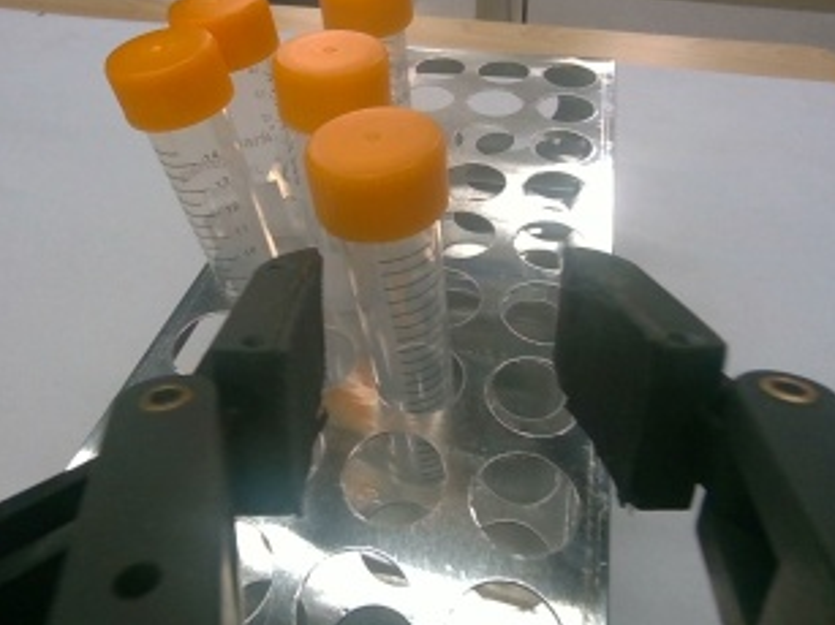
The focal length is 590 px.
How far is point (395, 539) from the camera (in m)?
0.100
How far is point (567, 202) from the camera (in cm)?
16.2
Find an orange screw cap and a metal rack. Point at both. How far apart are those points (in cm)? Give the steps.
Orange screw cap: pixel (382, 180), depth ≈ 8.3 cm
Metal rack: pixel (529, 384), depth ≈ 12.1 cm
Offset in the image plane ≈ 4.5 cm
Depth offset = 12.1 - 8.3 = 3.8 cm
Total distance = √(offset in the image plane² + depth offset²) = √(4.5² + 3.8²) = 5.9 cm
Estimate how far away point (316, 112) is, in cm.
10.2
